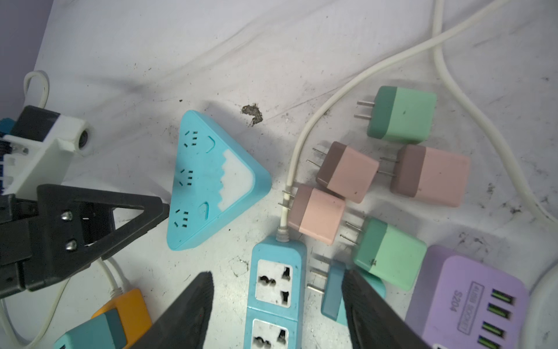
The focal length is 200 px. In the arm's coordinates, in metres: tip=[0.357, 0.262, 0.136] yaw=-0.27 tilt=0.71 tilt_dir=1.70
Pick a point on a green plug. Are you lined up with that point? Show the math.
Green plug: pixel (388, 252)
Where the gripper would land if lowered vertically: (310, 240)
Offset right in the image ≈ 0.067 m
Offset up in the image ≈ -0.002 m
Image right, in the arm's axes = (cos(yaw), sin(yaw)) = (cos(-0.27), sin(-0.27)) = (0.964, -0.267)
Image up, in the arm's axes = (-sin(yaw), cos(yaw)) = (0.267, 0.964)
Move = offset right × image right + offset up × image up = 0.067 × (0.964, -0.267) + (-0.002) × (0.267, 0.964) = (0.064, -0.020) m
Target = tip + move = (0.357, 0.262) + (0.064, -0.020) = (0.421, 0.242) m
Length of the move = √(0.064² + (-0.020)²) = 0.067 m
Lined up (within 0.02 m)? 0.067 ≥ 0.02, so no
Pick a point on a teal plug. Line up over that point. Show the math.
Teal plug: pixel (332, 301)
Where the gripper would land if lowered vertically: (310, 240)
Offset right in the image ≈ 0.021 m
Offset up in the image ≈ -0.042 m
Image right, in the arm's axes = (cos(yaw), sin(yaw)) = (cos(-0.27), sin(-0.27)) = (0.964, -0.267)
Image up, in the arm's axes = (-sin(yaw), cos(yaw)) = (0.267, 0.964)
Move = offset right × image right + offset up × image up = 0.021 × (0.964, -0.267) + (-0.042) × (0.267, 0.964) = (0.009, -0.046) m
Target = tip + move = (0.357, 0.262) + (0.009, -0.046) = (0.366, 0.216) m
Length of the move = √(0.009² + (-0.046)²) = 0.047 m
Lined up already (within 0.02 m)? 0.047 ≥ 0.02, so no
